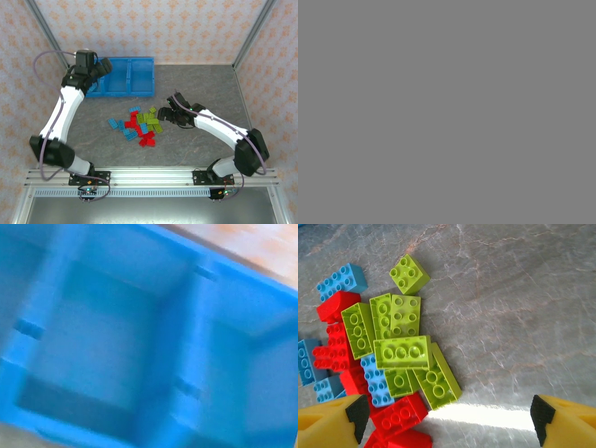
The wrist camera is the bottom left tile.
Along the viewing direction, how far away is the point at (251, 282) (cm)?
42.7 centimeters

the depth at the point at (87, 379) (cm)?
41.1 centimeters

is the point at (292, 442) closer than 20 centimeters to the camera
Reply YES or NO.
NO

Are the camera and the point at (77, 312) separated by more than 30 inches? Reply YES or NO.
NO

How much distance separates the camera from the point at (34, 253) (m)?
0.439 meters

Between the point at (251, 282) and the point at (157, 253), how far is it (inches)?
4.7 inches

